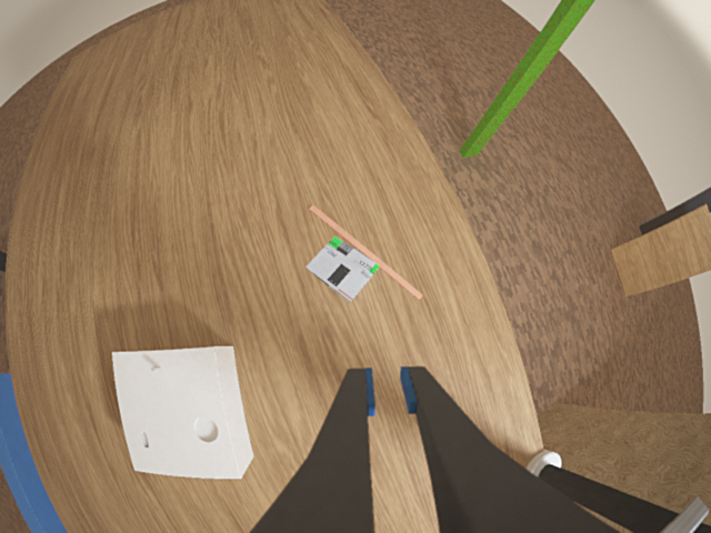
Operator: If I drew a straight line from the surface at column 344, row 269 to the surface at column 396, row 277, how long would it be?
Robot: 8 centimetres
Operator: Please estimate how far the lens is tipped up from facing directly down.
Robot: 17 deg
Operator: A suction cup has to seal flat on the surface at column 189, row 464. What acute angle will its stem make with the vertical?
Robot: 0 deg
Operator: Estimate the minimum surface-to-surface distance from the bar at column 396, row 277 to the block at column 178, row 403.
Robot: 23 centimetres
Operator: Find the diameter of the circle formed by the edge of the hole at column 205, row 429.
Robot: 3 centimetres
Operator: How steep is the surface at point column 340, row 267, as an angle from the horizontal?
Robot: 17 deg
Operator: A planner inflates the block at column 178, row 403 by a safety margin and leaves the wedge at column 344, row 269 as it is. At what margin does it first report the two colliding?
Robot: 16 centimetres
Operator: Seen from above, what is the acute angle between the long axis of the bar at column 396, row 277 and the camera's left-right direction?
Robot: 39 deg
